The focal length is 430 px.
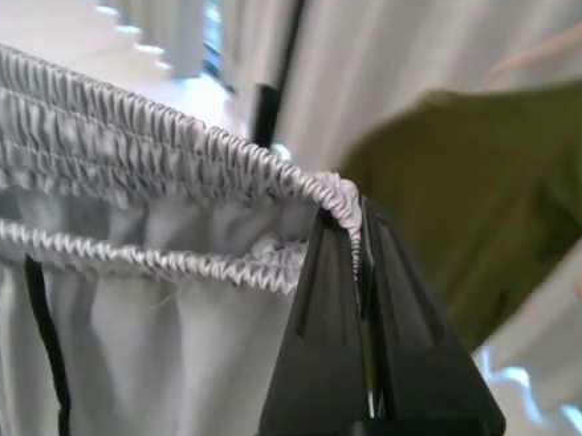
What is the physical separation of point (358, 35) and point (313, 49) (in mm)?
198

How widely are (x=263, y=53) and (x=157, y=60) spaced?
71.7cm

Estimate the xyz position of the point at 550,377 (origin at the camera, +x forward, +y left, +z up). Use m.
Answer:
(1.141, -0.724, -0.444)

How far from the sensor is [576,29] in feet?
2.783

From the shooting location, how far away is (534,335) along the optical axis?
112.3 cm

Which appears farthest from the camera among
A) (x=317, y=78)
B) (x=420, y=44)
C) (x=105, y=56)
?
(x=105, y=56)

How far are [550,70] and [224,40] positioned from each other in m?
1.273

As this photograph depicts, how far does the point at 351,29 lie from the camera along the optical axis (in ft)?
4.178

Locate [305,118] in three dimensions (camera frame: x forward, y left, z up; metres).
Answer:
(1.565, -0.055, 0.360)

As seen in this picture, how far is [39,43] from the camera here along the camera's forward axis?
76.65 inches

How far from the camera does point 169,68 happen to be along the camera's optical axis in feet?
6.404

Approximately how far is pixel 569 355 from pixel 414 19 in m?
0.981

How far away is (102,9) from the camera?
7.361 feet

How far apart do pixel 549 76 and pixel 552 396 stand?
85.9 cm

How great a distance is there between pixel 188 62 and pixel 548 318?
67.64 inches

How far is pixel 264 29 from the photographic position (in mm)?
1518

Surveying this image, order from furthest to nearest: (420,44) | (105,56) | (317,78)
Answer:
(105,56) → (317,78) → (420,44)

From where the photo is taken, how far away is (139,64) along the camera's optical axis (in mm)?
2000

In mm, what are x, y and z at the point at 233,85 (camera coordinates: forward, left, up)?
(1839, 238, 559)

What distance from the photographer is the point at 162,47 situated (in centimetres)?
195.1

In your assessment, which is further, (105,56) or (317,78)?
(105,56)

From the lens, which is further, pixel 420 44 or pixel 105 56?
pixel 105 56
